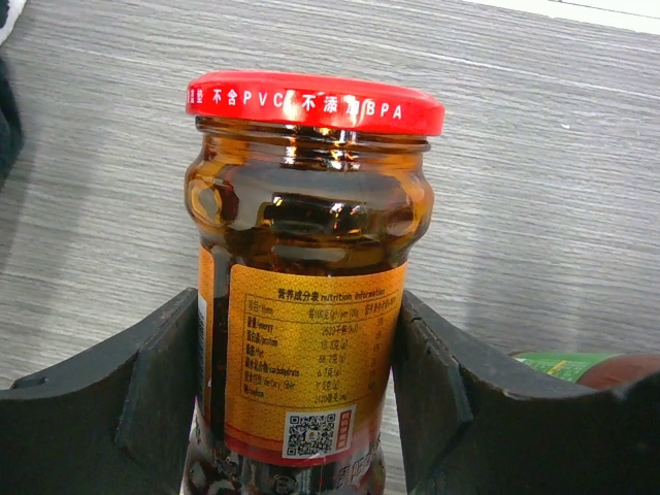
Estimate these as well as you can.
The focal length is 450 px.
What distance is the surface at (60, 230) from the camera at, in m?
Approx. 0.229 m.
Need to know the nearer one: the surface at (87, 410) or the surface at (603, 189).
The surface at (87, 410).
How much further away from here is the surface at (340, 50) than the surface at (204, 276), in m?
Approx. 0.156 m.
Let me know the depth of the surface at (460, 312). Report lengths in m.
Approx. 0.234 m.
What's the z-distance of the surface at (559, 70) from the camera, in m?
Approx. 0.269 m.
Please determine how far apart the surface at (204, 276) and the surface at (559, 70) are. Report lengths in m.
Approx. 0.255 m.
